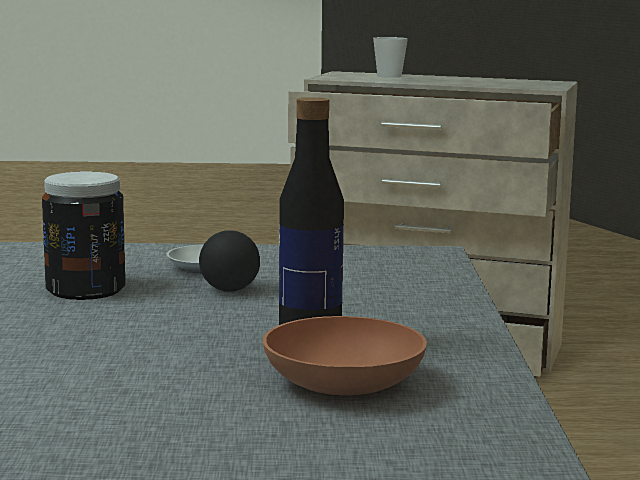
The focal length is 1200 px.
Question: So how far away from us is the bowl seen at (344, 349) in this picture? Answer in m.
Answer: Maybe 1.09 m.

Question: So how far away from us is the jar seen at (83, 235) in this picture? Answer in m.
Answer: Maybe 1.25 m.

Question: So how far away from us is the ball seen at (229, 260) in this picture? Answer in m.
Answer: Maybe 1.28 m.

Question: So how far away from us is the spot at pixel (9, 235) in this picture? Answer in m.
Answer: Maybe 4.24 m.

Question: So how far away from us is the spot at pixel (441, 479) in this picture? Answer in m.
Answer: Maybe 0.85 m.

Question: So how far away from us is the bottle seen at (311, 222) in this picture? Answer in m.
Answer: Maybe 1.09 m.

